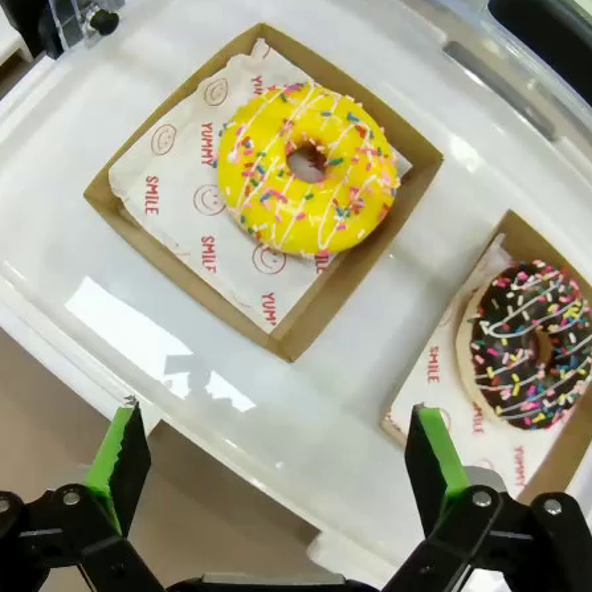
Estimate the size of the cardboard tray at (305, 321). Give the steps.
Actual span ≈ 13.6 cm
Edges: (165, 101), (371, 266)
Span in the image = √((371 − 165)² + (266 − 101)²) = 264 px
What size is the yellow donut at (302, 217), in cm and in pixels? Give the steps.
Actual span ≈ 9.1 cm
Edges: (247, 102), (362, 237)
Span in the image = √((362 − 247)² + (237 − 102)²) = 177 px
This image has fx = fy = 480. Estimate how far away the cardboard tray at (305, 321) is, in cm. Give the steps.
Depth = focal length × actual span ÷ span in the image = 480 × 13.6 ÷ 264 = 24.7 cm
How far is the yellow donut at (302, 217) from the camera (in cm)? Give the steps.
Depth = focal length × actual span ÷ span in the image = 480 × 9.1 ÷ 177 = 24.7 cm
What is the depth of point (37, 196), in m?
0.246
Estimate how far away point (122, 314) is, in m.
0.244
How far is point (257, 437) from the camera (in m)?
0.242
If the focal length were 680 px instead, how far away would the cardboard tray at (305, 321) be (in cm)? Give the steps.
Depth = focal length × actual span ÷ span in the image = 680 × 13.6 ÷ 264 = 35.0 cm
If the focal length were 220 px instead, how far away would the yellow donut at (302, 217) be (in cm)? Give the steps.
Depth = focal length × actual span ÷ span in the image = 220 × 9.1 ÷ 177 = 11.3 cm
